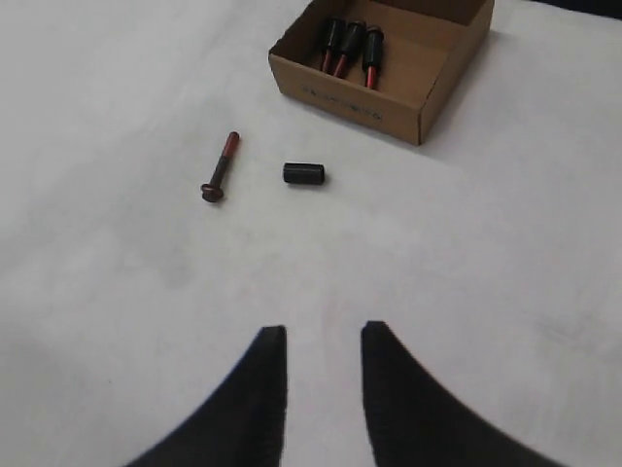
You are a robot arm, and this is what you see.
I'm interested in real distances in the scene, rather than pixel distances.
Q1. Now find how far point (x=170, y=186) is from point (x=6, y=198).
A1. Around 16.6 cm, point to point.

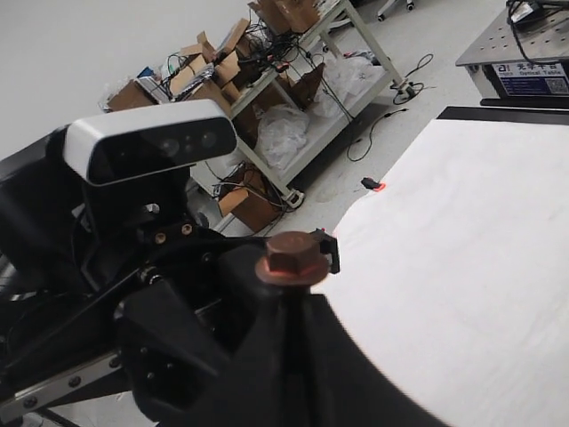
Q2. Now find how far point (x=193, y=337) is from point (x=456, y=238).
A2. Around 47.1 cm, point to point.

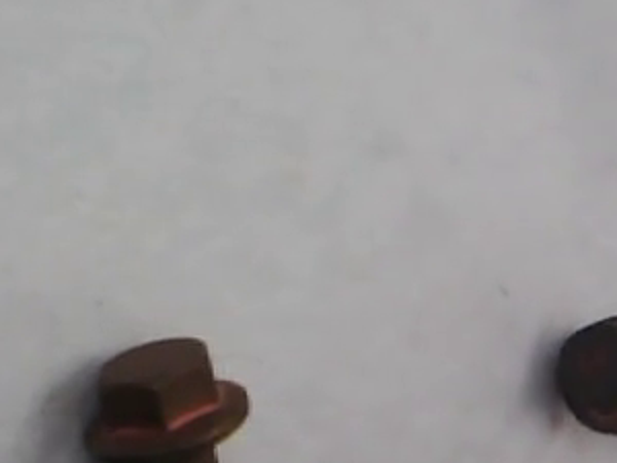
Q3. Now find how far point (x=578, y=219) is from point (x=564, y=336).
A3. Around 1.9 cm, point to point.

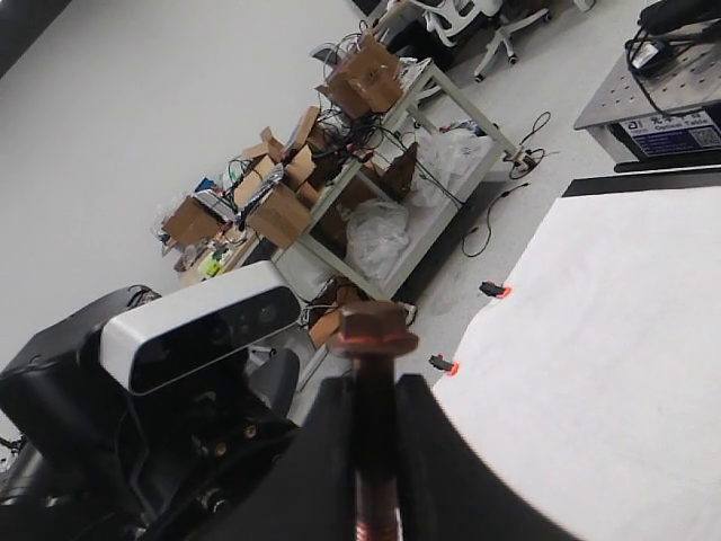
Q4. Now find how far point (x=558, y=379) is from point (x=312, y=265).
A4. Around 222.2 cm, point to point.

